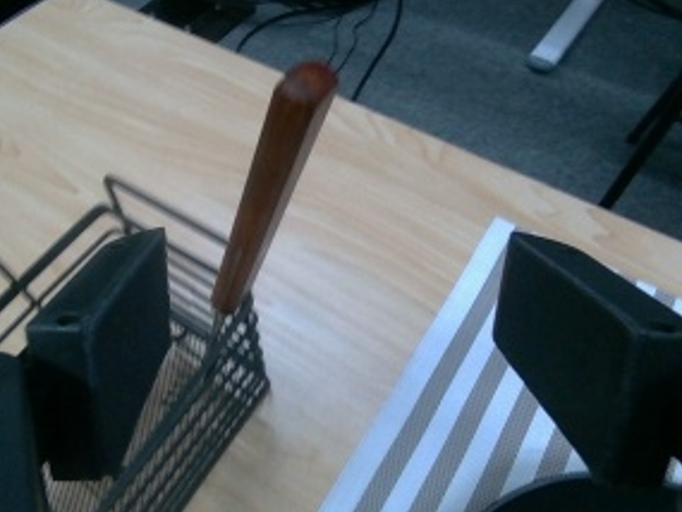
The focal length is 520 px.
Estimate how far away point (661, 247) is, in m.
0.340
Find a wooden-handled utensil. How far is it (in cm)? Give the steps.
Location: (271, 187)
Opposite edges: (246, 179), (290, 198)
Size in pixels = sqrt((290 - 246)^2 + (198 - 179)^2) = 48 px
True size: about 1.3 cm
Distance = focal length * true size / size in pixels = 520 * 1.3 / 48 = 14.1 cm
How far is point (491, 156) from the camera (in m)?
1.195
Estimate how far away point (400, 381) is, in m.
0.297
